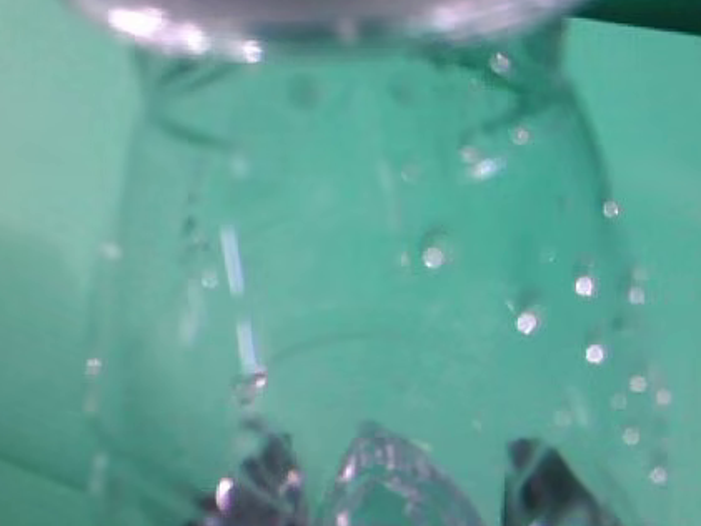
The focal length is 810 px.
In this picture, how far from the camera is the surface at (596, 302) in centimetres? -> 30.0 centimeters
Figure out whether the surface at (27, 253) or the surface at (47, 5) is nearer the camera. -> the surface at (27, 253)
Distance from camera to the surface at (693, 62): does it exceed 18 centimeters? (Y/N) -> Y
